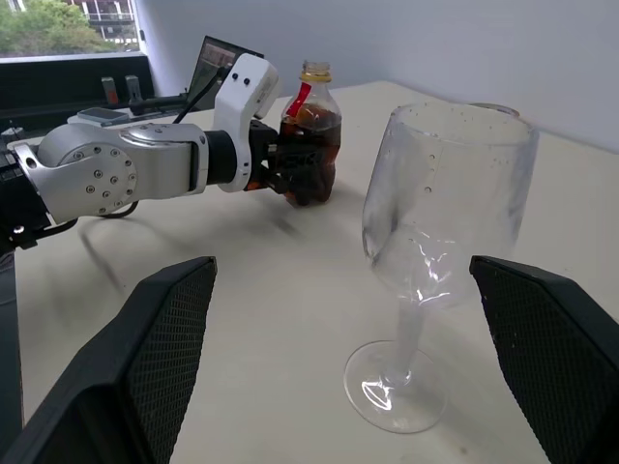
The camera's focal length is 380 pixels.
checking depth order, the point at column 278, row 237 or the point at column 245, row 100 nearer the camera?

It looks like the point at column 245, row 100 is nearer.

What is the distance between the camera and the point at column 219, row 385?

It's about 0.250 metres away.

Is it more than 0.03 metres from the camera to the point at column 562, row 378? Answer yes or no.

yes

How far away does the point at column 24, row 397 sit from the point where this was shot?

The depth is 0.242 metres.

